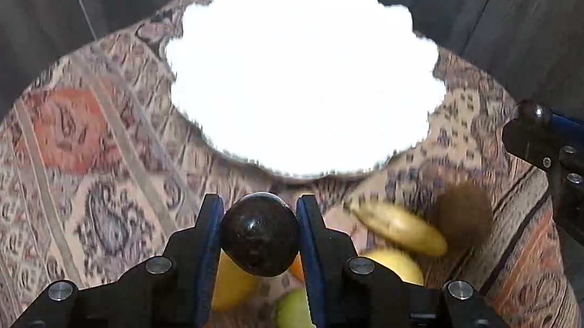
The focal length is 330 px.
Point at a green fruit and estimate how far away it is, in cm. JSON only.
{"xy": [294, 323], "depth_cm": 20.3}
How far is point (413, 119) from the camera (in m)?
0.293
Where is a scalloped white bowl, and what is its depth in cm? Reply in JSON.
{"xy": [303, 78], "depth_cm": 38.3}
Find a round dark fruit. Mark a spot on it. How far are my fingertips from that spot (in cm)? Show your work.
Where the fingertips would meet: at (259, 205), depth ≈ 13.1 cm
Round dark fruit: at (258, 229), depth ≈ 10.4 cm
Forward = object depth - fingertip depth = 10.4 - 13.1 = -2.7 cm
Right of the fingertips ≈ 0.0 cm
Down from the fingertips ≈ 0.1 cm
Total distance = sqrt(forward^2 + right^2 + down^2) = sqrt((-2.7)^2 + 0.0^2 + 0.1^2) = 2.7 cm
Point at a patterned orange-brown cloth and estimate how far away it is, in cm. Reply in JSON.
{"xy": [97, 168], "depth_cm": 30.9}
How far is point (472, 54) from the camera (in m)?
0.444
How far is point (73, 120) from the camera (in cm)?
34.3
